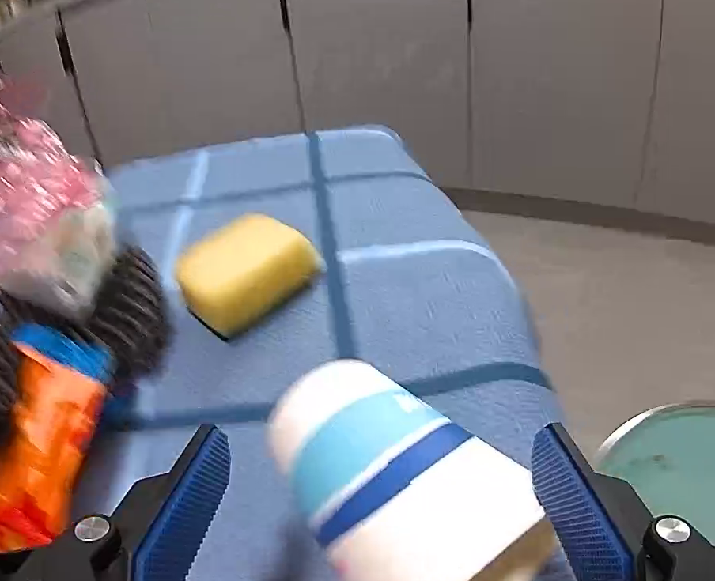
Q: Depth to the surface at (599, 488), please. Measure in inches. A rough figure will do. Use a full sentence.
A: The z-distance from the camera to the surface at (599, 488) is 3 in.
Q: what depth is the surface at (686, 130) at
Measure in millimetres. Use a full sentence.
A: Seen from the camera, the surface at (686, 130) lies at a depth of 881 mm.
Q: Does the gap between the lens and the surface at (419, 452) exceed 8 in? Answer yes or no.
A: no
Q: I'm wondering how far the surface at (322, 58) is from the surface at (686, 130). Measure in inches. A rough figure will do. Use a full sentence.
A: The actual distance between the surface at (686, 130) and the surface at (322, 58) is close to 34 in.
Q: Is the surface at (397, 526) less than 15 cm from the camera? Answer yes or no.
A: yes
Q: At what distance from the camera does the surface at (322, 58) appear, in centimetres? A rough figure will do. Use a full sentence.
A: In camera coordinates, the surface at (322, 58) has a depth of 107 cm.
